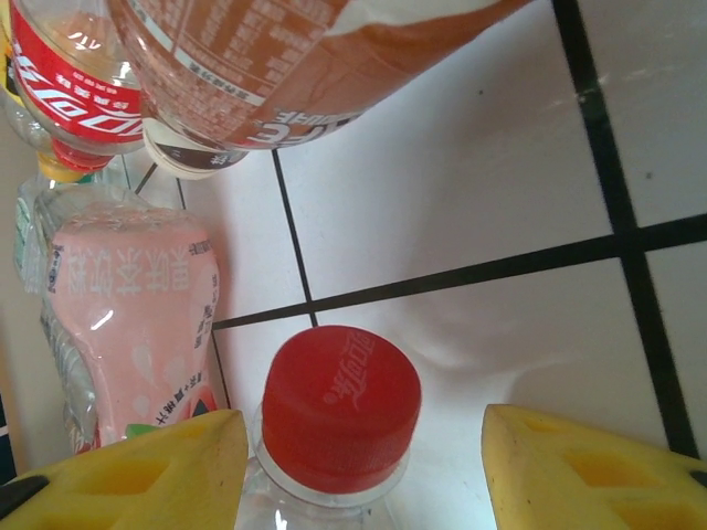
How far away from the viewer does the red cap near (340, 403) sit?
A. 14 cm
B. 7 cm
B. 7 cm
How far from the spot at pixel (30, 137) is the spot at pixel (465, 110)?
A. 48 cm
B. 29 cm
B. 29 cm
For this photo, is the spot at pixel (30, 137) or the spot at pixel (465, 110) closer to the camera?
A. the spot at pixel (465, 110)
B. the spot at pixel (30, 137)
A. the spot at pixel (465, 110)
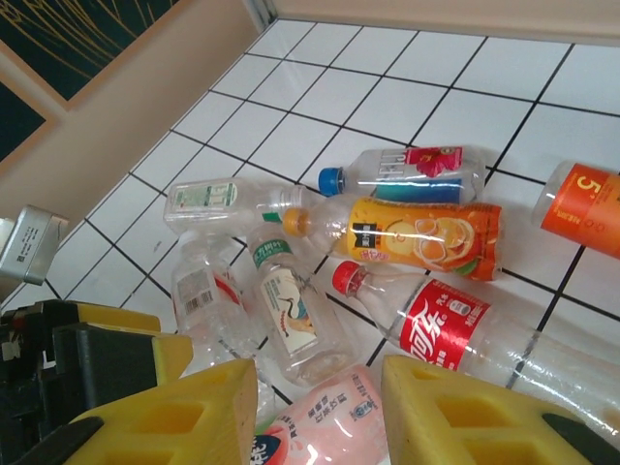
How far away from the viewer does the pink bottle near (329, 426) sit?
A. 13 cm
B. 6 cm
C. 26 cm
C. 26 cm
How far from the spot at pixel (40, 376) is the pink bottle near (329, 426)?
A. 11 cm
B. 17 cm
B. 17 cm
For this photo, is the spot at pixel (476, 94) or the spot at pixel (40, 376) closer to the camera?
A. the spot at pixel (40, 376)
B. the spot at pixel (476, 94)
A. the spot at pixel (40, 376)
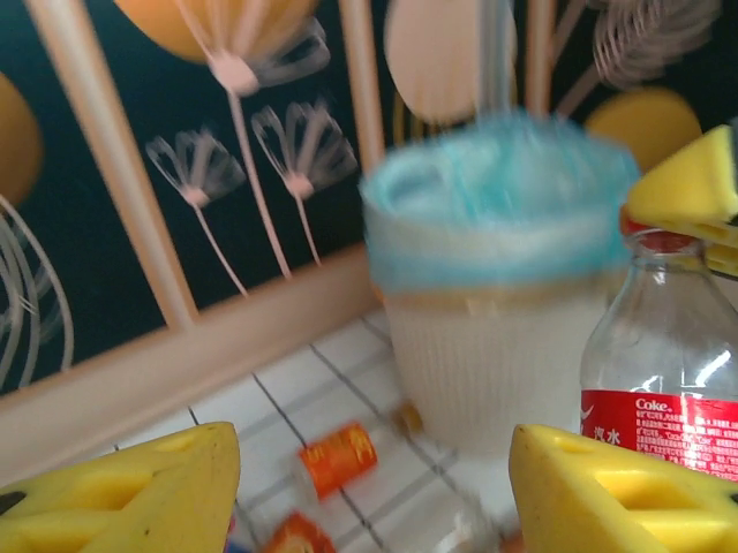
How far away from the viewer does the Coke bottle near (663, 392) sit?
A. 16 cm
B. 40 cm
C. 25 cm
A. 16 cm
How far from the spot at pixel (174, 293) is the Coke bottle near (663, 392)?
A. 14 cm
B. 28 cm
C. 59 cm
C. 59 cm
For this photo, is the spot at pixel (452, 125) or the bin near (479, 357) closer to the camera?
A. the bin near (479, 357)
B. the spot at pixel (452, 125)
A. the bin near (479, 357)
